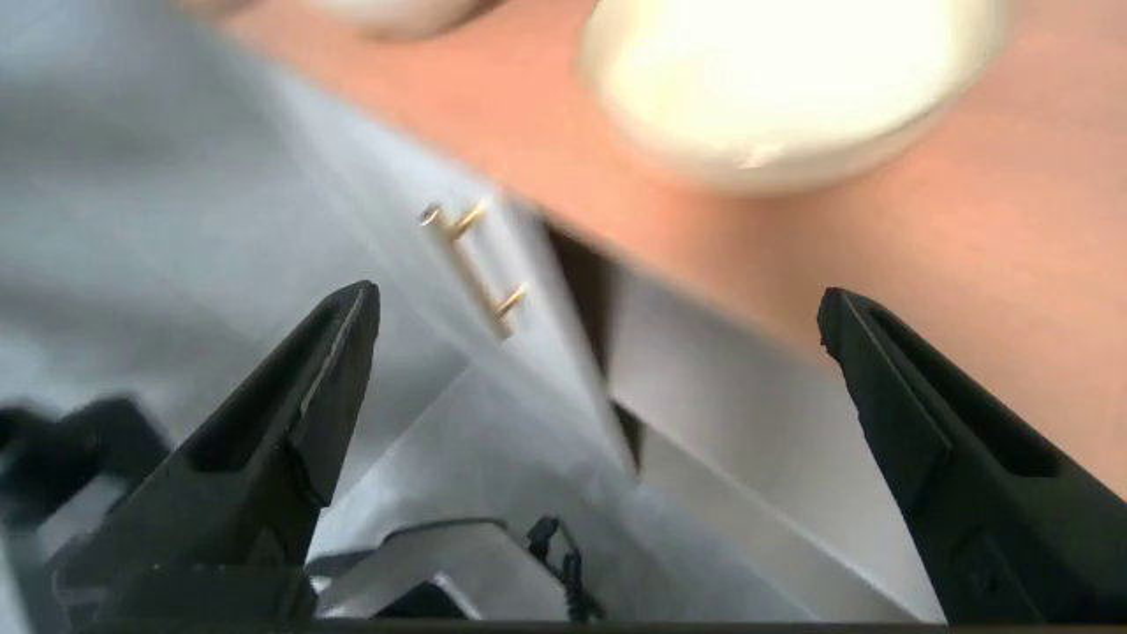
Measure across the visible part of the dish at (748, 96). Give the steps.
True span ≈ 12.8 cm
Opposite edges: (597, 96), (957, 96)
Span in the image = 957 - 597 = 360 px
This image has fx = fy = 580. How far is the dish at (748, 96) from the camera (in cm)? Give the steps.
Distance from the camera = focal length × true span / span in the image = 580 × 12.8 / 360 = 20.6 cm
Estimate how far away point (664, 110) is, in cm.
23.1
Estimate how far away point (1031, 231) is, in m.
0.174
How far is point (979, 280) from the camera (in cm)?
17.2
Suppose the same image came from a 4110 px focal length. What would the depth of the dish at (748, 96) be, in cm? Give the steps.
Distance from the camera = focal length × true span / span in the image = 4110 × 12.8 / 360 = 146.1 cm
